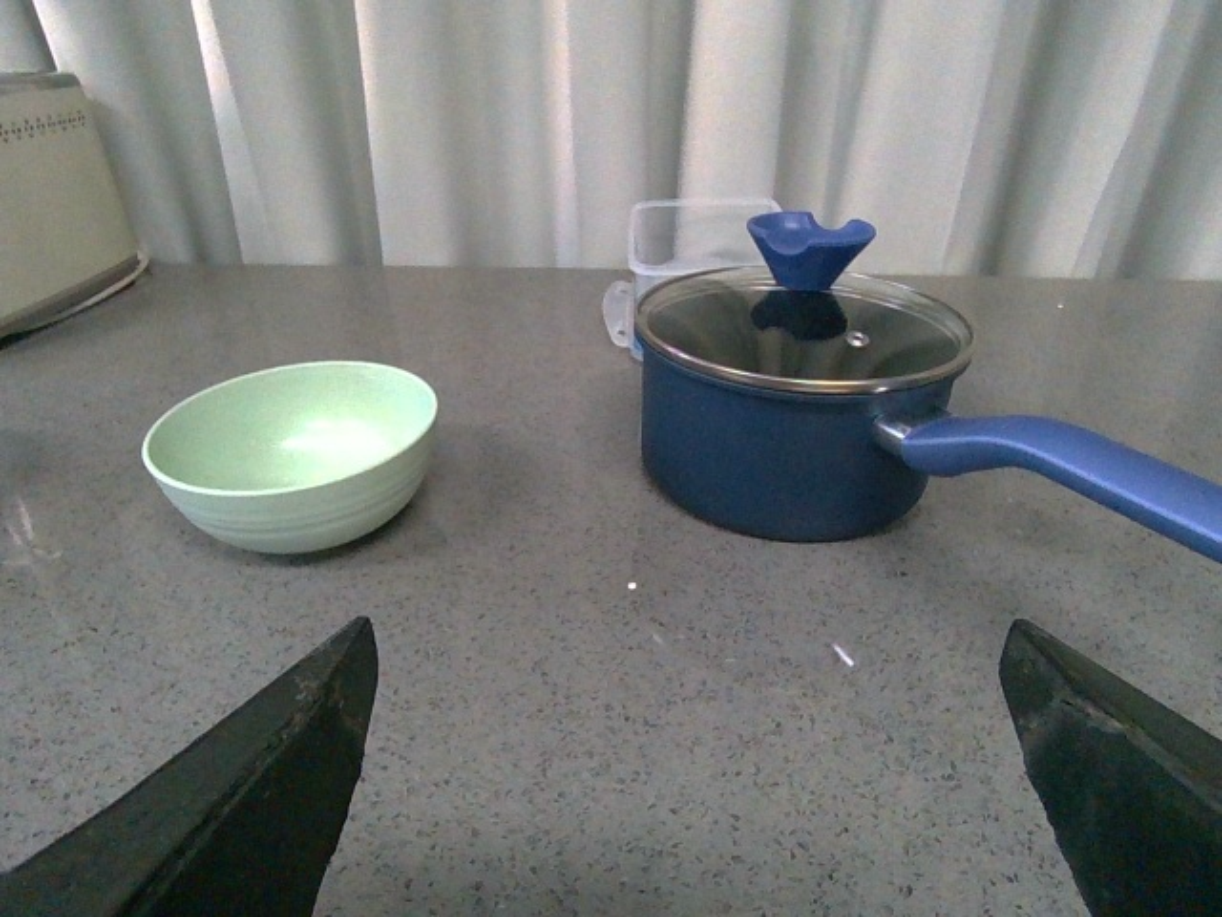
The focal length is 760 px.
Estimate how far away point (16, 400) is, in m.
0.52
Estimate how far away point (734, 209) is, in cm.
74.5
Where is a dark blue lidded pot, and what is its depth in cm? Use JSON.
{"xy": [800, 407], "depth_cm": 33.5}
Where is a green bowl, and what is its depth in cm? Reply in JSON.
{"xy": [291, 451], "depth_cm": 42.6}
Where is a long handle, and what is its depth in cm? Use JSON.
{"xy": [1070, 469], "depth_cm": 26.4}
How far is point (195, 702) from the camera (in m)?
0.29
